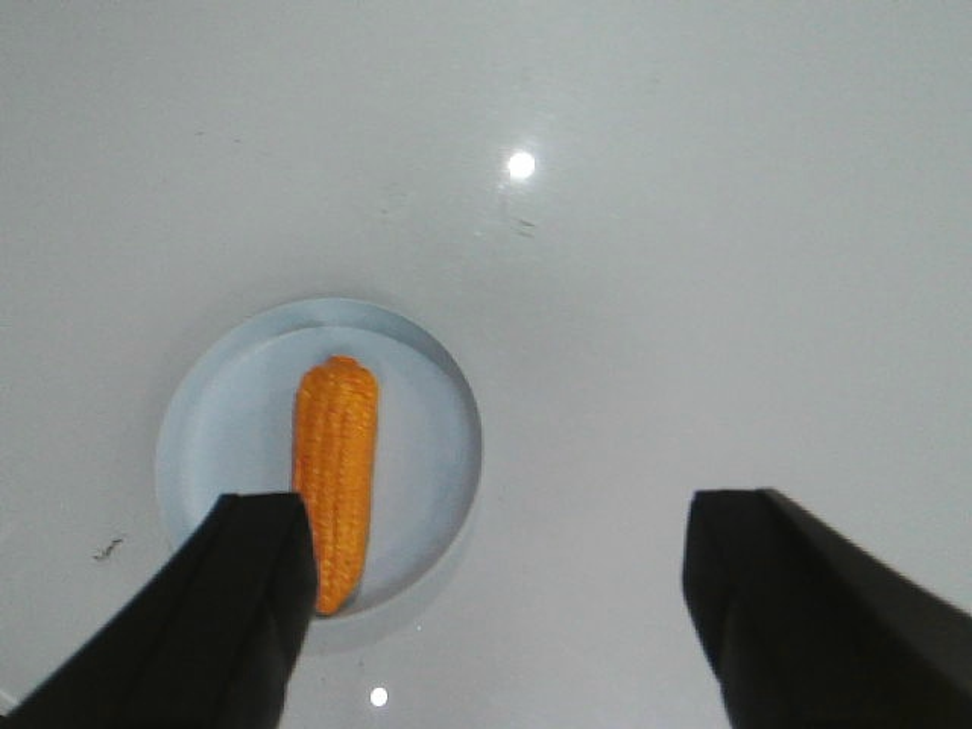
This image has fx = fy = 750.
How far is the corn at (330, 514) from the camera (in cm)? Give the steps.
True size: about 13.7 cm
Opposite edges: (326, 614), (338, 356)
Size in the image = sqrt((338 - 326)^2 + (614 - 356)^2) = 258 px
Distance = focal length * true size / size in the image = 750 * 13.7 / 258 = 39.8 cm
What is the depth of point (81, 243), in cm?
46.7
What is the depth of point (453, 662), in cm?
41.3
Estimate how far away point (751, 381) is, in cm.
45.4
